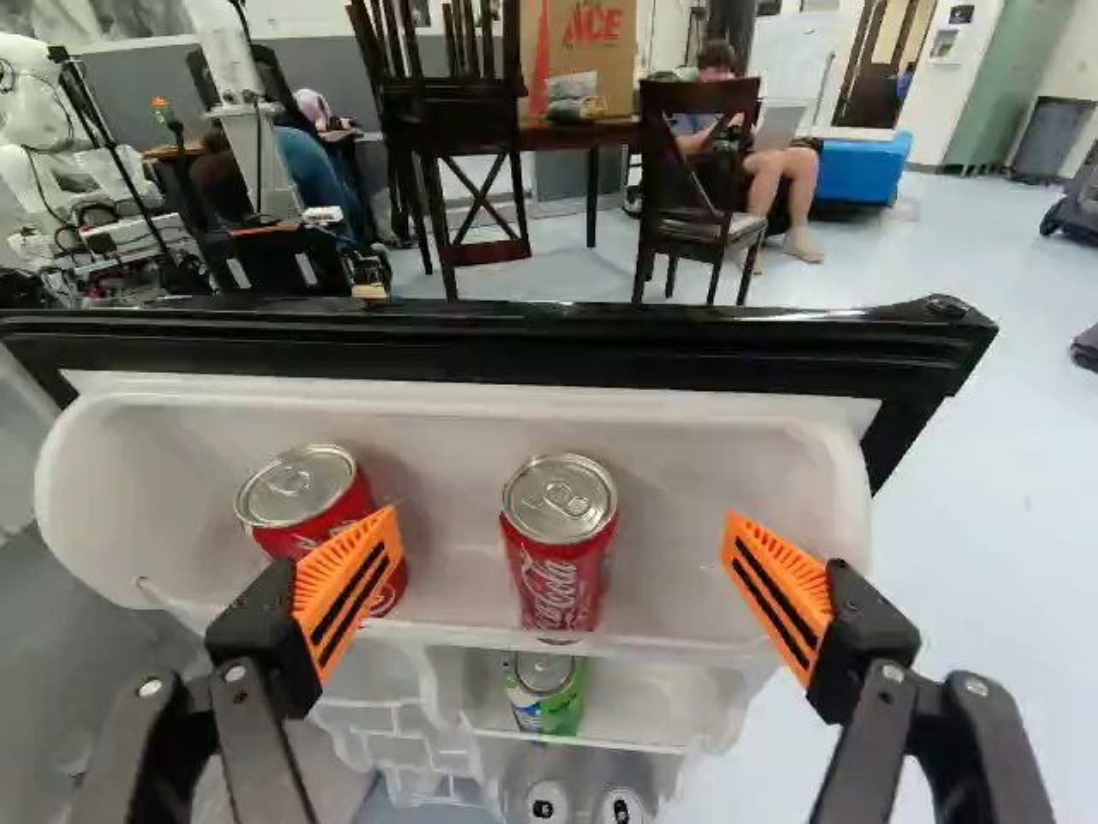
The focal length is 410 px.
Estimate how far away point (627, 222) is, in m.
3.36
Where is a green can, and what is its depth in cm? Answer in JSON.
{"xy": [546, 701], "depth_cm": 28.7}
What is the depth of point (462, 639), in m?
0.24
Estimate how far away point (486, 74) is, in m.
1.72
